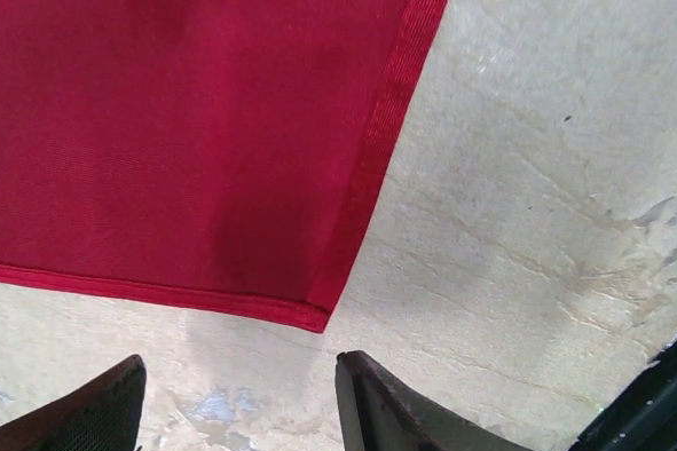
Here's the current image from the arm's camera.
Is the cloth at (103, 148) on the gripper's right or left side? I'm going with left.
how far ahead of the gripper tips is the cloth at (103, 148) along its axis Estimated 36 mm.
